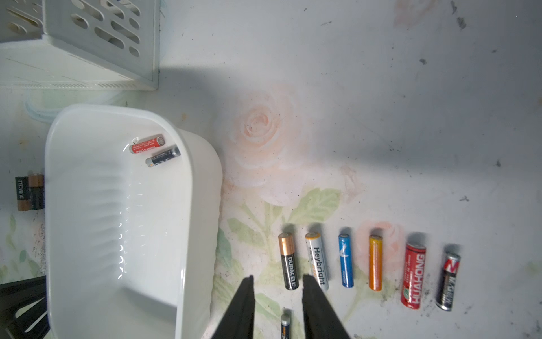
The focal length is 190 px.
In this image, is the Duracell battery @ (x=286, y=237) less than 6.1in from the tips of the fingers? Yes
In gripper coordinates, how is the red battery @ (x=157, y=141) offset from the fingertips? 5.1in to the left; 0.9in up; 5.6in forward
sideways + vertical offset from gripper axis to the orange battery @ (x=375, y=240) 3.4in to the right; 1.2in down
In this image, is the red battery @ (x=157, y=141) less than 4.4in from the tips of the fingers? No
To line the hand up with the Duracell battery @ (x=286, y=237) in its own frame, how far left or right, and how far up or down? 0.5in to the right; 1.6in down
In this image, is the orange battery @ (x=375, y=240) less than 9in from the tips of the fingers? Yes
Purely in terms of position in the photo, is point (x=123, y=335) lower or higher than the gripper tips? Lower
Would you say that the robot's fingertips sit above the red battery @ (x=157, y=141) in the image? No
